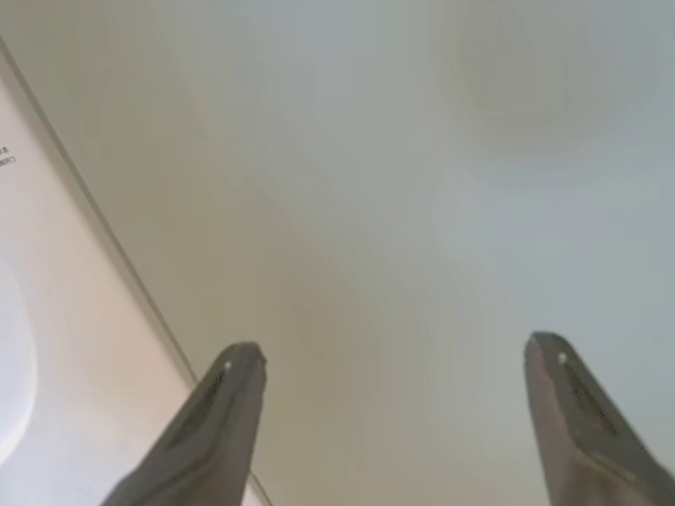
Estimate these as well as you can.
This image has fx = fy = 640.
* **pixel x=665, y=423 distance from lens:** 47.0 centimetres
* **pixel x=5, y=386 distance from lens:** 53.3 centimetres
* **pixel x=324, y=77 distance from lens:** 36.2 centimetres
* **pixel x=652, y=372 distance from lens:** 44.5 centimetres
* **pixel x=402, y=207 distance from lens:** 39.8 centimetres
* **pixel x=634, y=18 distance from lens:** 32.9 centimetres
